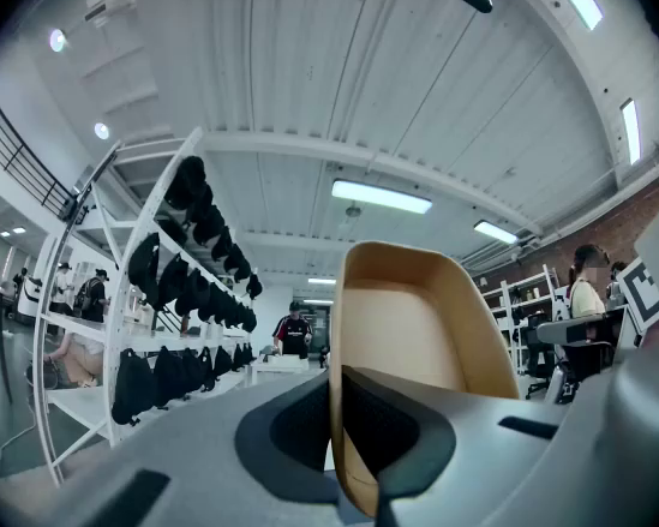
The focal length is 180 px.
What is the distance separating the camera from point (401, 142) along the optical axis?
1617 millimetres

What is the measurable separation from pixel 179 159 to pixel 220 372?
129.0 cm

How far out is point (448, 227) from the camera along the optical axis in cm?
288.3

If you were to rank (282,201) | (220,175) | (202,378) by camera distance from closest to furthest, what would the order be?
1. (202,378)
2. (220,175)
3. (282,201)

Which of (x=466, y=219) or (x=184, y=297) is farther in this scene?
(x=466, y=219)

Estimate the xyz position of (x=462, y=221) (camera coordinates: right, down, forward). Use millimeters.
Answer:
(2268, -755, 2681)

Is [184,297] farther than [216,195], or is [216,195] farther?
[216,195]

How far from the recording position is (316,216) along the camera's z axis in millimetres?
2818

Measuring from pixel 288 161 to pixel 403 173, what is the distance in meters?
1.251

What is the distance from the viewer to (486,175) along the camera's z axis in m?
1.787

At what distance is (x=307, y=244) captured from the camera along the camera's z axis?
331.3cm

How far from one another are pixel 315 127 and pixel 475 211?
2.669 meters

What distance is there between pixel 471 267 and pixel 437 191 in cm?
289.1

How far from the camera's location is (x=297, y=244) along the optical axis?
10.731 ft

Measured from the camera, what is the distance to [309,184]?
2.213 meters

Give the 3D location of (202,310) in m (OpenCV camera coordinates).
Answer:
(-0.765, 0.270, 0.938)

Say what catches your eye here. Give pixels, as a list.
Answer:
- container (421,331)

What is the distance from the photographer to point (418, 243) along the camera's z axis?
3458 mm
